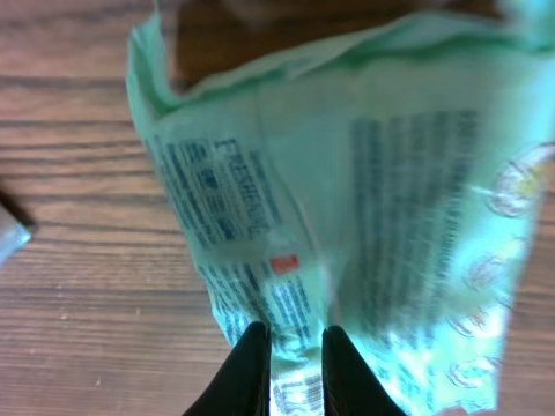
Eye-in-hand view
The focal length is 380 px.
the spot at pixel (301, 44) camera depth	3.0in
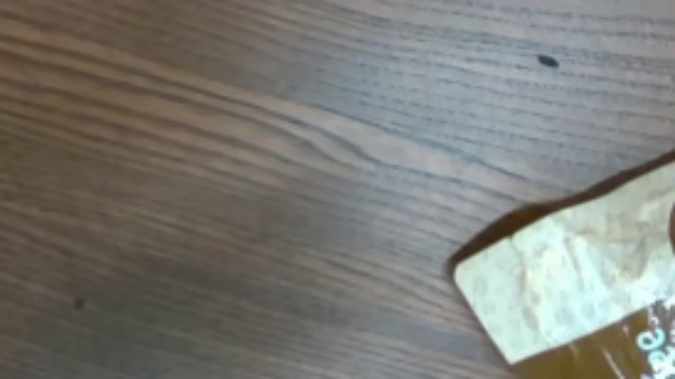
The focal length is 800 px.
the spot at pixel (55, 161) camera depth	12.1in
